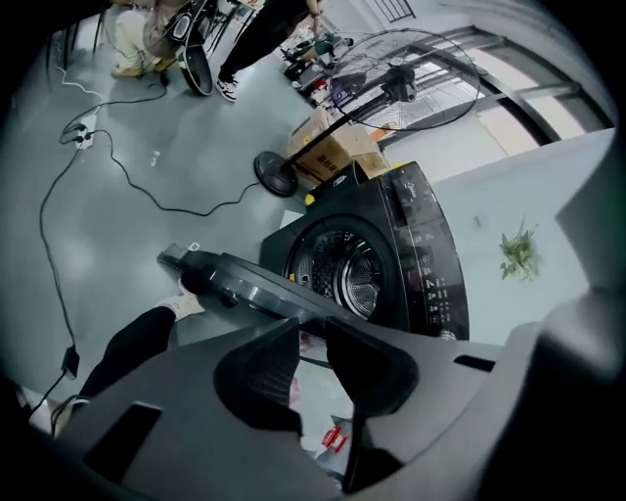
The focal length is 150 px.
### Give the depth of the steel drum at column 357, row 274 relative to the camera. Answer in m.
0.884 m

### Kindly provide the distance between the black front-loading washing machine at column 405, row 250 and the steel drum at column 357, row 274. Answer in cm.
57.7 cm

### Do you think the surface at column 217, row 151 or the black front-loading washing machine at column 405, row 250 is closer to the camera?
the black front-loading washing machine at column 405, row 250

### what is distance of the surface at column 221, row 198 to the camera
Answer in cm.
75.2 cm

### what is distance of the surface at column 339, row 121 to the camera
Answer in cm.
71.9 cm

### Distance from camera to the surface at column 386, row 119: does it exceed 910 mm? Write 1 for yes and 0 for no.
1

